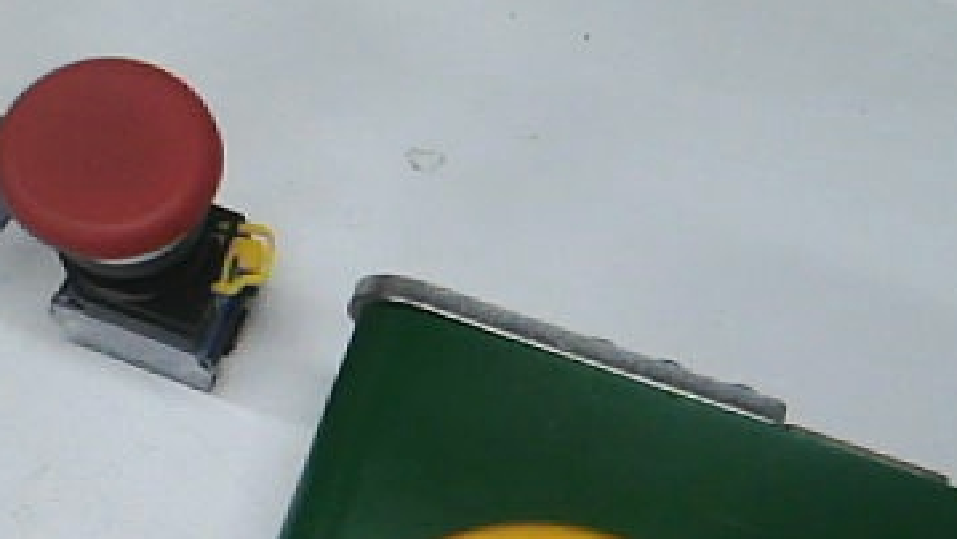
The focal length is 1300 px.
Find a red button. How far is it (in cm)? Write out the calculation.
Pixel: (110, 153)
Opposite edges: (109, 60), (109, 260)
Size in the image = 260 - 60 = 200 px
Actual size ≈ 3.7 cm
Depth = focal length * actual size / size in the image = 1300 * 3.7 / 200 = 24.1 cm
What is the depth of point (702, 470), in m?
0.23
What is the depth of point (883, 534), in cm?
23.4
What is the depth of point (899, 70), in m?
0.35
